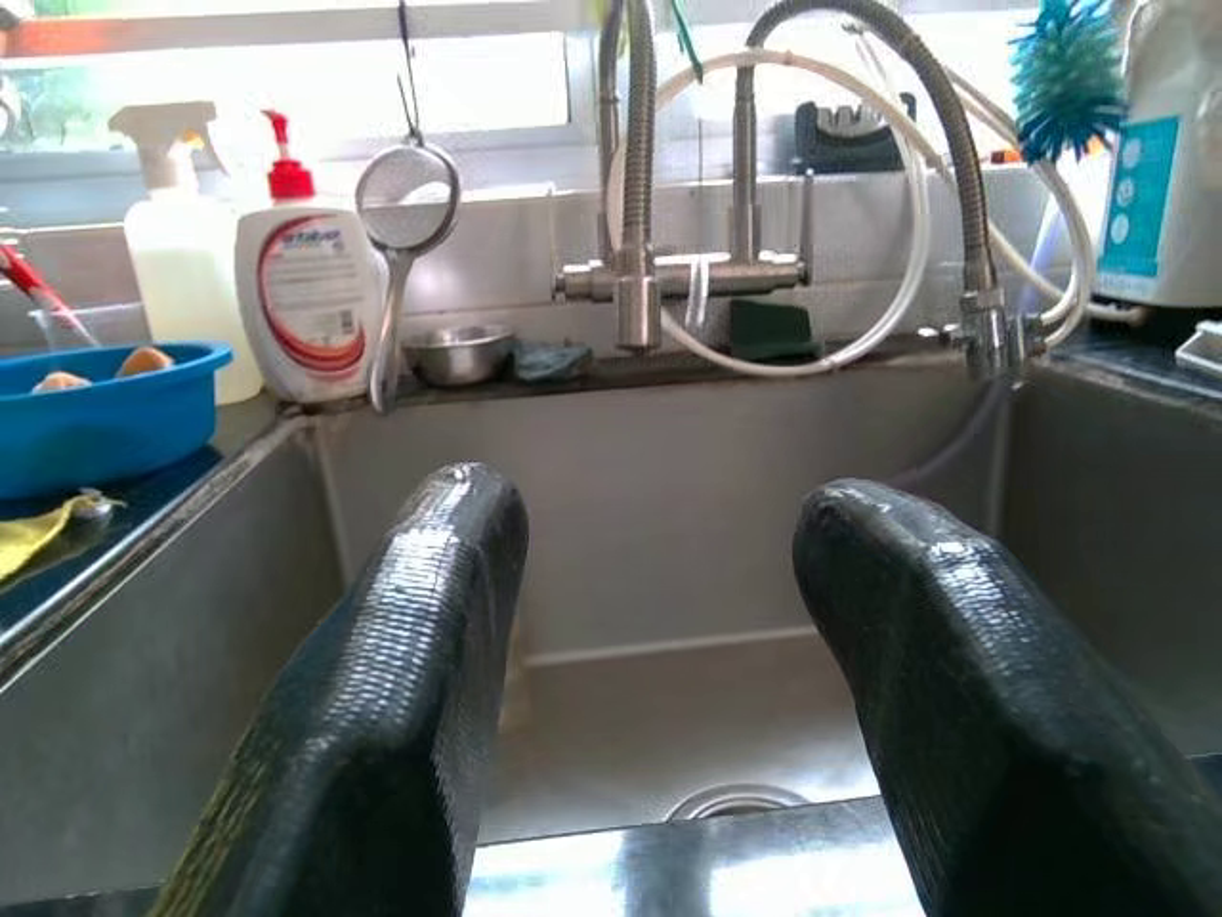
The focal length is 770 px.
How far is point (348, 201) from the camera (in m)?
0.520
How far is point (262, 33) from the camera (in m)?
0.524
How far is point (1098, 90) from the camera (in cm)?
41.8
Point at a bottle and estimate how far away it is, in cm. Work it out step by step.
Pixel: (180, 230)
Edge pixels: (132, 262), (231, 246)
Size in pixels = √((231 - 132)² + (262 - 246)²) = 100 px
True size ≈ 6.8 cm
Depth = focal length × true size / size in pixels = 770 × 6.8 / 100 = 52.4 cm
